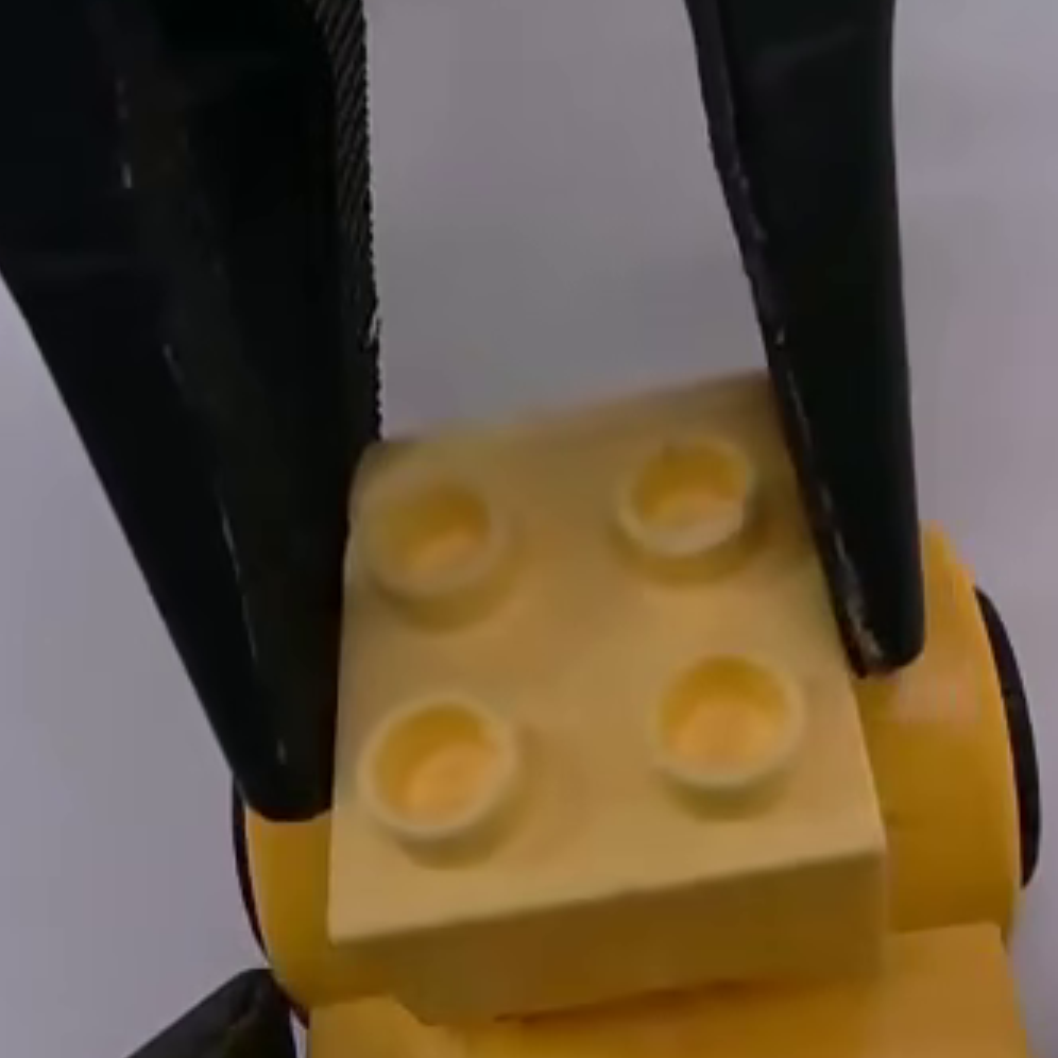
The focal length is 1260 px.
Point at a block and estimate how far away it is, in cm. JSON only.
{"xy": [607, 795], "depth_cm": 7.5}
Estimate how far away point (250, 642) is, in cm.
7.5
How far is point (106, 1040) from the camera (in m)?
0.111
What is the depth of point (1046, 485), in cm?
13.8
